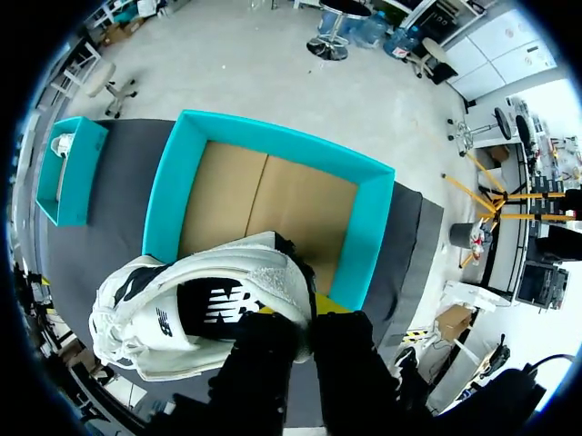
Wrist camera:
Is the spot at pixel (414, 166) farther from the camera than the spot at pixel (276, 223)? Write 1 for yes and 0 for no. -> 1
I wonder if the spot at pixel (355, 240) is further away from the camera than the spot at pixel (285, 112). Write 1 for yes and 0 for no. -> 0
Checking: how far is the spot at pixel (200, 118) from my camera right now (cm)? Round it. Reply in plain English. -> It's about 24cm away.
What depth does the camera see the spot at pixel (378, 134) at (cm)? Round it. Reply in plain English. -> About 128cm from the camera.
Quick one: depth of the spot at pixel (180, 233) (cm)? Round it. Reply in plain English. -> Maybe 35cm.
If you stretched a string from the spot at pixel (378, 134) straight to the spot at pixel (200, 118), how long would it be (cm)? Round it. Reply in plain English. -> ~137cm
